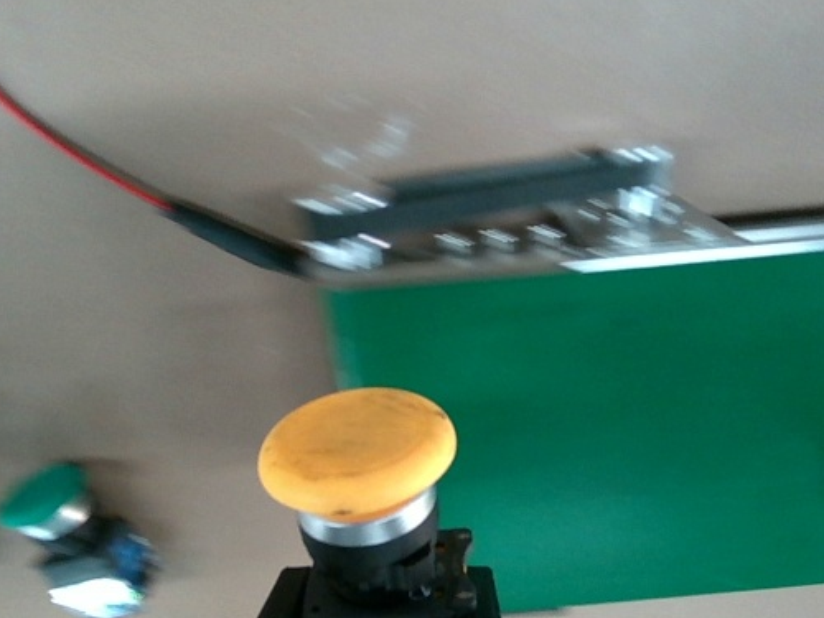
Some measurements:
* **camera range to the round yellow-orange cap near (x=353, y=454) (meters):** 0.12
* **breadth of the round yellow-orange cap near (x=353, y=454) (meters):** 0.04
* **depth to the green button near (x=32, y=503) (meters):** 0.29
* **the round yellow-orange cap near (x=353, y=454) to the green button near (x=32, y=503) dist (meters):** 0.24
